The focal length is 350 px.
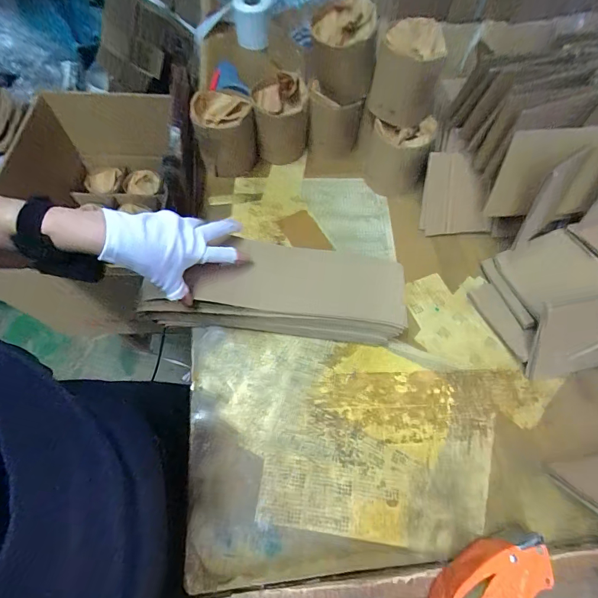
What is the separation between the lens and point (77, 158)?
1073 millimetres

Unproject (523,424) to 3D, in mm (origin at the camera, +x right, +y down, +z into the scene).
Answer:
(316, 176, 493)

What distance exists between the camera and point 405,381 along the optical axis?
1.693 feet

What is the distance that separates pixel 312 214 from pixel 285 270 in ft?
0.447

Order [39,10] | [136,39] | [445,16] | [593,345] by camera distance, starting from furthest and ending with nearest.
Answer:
[39,10] > [136,39] > [445,16] > [593,345]

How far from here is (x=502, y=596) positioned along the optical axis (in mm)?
361

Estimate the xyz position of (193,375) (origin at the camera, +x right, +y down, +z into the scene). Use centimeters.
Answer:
(-15.7, 11.4, 52.7)

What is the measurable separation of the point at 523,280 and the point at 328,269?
0.302m

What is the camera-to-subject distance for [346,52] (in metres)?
0.603

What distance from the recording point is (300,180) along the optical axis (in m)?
0.708

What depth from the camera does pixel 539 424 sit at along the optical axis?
19.46 inches

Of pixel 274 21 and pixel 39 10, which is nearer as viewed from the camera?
pixel 274 21

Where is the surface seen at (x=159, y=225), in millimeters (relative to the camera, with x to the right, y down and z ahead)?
(-174, -93, 440)

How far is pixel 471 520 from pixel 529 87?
56.2 cm

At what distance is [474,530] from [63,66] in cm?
206.1

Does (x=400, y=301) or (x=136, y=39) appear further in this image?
(x=136, y=39)

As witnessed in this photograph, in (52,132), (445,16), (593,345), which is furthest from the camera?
(52,132)

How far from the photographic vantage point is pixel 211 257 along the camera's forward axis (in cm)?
47.3

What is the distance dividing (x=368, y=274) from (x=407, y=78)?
16.41 inches

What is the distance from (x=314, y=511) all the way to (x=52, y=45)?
2154 mm

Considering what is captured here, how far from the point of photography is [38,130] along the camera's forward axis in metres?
1.042

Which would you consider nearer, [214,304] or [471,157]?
[214,304]

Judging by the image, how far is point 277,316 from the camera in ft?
1.670
